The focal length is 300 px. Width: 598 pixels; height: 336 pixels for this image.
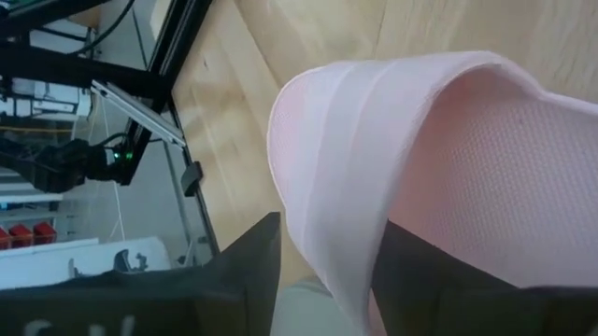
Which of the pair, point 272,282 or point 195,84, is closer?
point 272,282

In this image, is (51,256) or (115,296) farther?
(51,256)

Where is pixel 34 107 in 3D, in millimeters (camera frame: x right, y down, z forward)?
(-3732, -892, 4282)

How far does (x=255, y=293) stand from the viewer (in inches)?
2.51

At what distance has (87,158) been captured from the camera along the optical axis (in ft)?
1.91

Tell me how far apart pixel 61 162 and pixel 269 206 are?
0.47m

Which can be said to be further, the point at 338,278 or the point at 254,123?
the point at 254,123

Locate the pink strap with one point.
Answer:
(346, 205)

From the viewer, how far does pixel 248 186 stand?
332mm

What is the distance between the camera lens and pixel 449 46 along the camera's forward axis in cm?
17.8

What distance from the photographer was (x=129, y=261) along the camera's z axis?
6.500 feet

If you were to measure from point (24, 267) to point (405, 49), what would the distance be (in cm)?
272.6

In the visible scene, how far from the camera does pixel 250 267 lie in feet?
0.22

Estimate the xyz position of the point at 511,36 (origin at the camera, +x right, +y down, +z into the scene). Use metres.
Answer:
(0.109, -0.067, 0.152)

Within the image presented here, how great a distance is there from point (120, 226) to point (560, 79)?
3.77m

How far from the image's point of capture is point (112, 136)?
0.60m

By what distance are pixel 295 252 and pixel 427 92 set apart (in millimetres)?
216

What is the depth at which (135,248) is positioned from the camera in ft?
7.01
